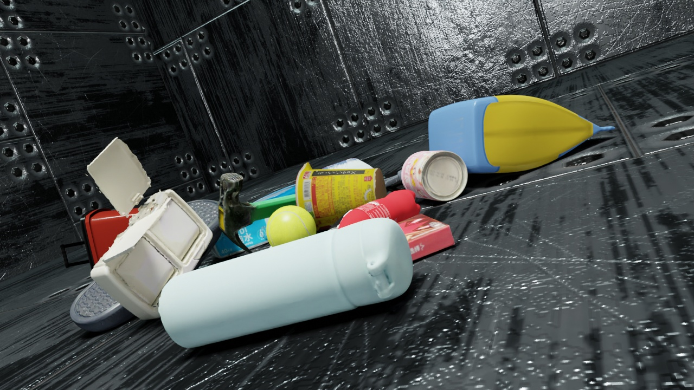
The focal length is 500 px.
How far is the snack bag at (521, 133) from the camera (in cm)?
71.5
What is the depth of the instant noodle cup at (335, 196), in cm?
71.2
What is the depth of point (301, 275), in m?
0.38
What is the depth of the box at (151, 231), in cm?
57.6
